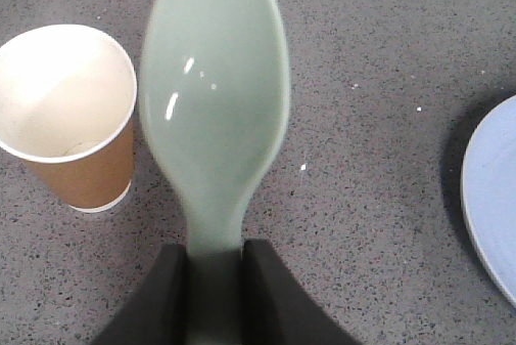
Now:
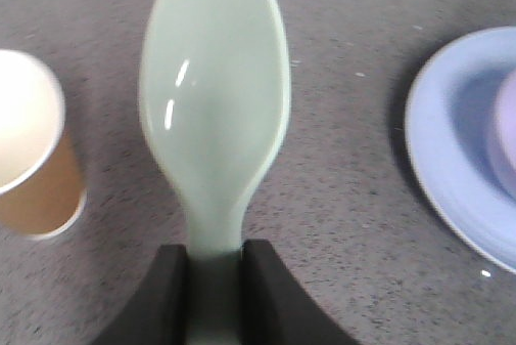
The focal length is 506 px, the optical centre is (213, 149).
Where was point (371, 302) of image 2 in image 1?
[400, 339]
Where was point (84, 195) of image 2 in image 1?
[132, 178]
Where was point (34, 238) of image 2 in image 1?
[78, 210]
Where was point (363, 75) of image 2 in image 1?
[421, 110]
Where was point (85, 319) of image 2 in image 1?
[114, 299]
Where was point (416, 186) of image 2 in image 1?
[463, 232]
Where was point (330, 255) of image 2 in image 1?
[366, 284]
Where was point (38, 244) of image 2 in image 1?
[81, 217]
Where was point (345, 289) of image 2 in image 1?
[376, 321]
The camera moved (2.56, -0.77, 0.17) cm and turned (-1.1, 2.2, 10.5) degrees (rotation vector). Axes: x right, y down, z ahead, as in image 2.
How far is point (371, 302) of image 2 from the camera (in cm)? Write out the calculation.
Same point in image 1: (400, 339)
Lens distortion: small
With the camera's turn undone = (400, 339) rotated by (1.1, -2.2, -10.5) degrees = (407, 291)
Parallax in x = 407 - 371 = 36 px
Pixels from centre = 407 - 213 = 194 px
Depth = (focal length · move right - pixels from centre · move ahead) / parallax = (506 · 2.56 - 194 · 0.17) / 36 = (1295.36 - 32.98) / 36 = 1262.38 / 36 = 35.1 cm
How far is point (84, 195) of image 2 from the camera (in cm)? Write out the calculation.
Same point in image 1: (132, 178)
Lens distortion: small
With the camera's turn undone = (132, 178) rotated by (1.1, -2.2, -10.5) degrees = (118, 185)
Parallax in x = 118 - 84 = 34 px
Pixels from centre = 118 - 213 = -95 px
Depth = (focal length · move right - pixels from centre · move ahead) / parallax = (506 · 2.56 - (-95) · 0.17) / 34 = (1295.36 - (-16.15)) / 34 = 1311.51 / 34 = 38.6 cm
